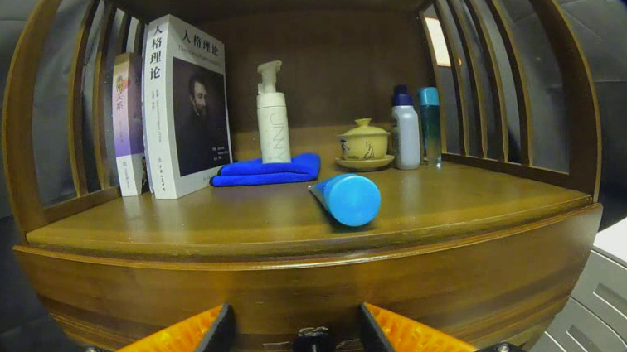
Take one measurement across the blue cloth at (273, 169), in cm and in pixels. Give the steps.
True size ≈ 13.5 cm
Opposite edges: (216, 175), (319, 165)
Size in pixels = √((319 - 216)² + (175 - 165)²) = 103 px
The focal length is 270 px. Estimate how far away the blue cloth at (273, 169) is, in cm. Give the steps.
Distance = focal length · true size / size in pixels = 270 · 13.5 / 103 = 35.4 cm
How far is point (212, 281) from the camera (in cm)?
13.6
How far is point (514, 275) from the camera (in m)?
0.138
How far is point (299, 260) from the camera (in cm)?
14.1
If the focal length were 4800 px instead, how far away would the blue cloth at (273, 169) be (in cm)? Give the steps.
Distance = focal length · true size / size in pixels = 4800 · 13.5 / 103 = 629.1 cm
